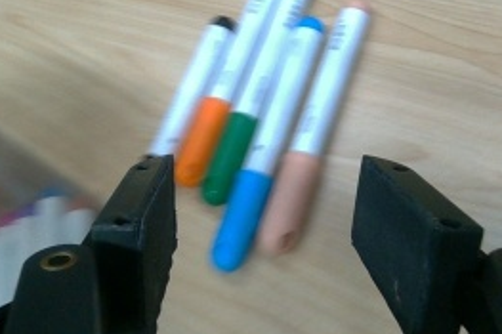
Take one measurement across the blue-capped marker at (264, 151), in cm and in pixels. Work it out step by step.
Real size: about 13.3 cm
Edges: (223, 270), (310, 18)
Apparent size = sqrt((310 - 223)^2 + (270 - 18)^2) = 267 px
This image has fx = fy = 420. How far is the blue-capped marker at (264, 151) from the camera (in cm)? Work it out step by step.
Depth = focal length * real size / apparent size = 420 * 13.3 / 267 = 20.9 cm
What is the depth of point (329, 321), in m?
0.177
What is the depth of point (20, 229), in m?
0.220
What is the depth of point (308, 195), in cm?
18.7
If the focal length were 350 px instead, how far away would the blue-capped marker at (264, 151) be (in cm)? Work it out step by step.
Depth = focal length * real size / apparent size = 350 * 13.3 / 267 = 17.4 cm
